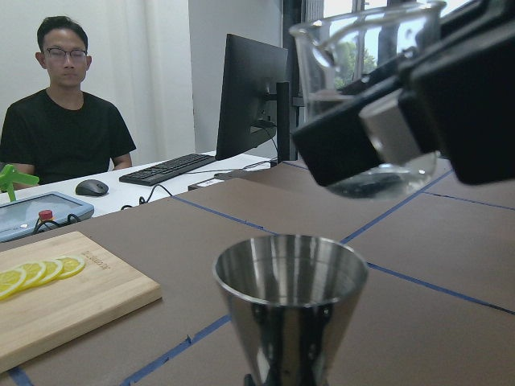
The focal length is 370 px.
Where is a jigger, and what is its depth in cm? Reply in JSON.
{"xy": [292, 287], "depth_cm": 15.8}
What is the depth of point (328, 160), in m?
0.119
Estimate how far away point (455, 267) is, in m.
0.523
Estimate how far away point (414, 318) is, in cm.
41.3
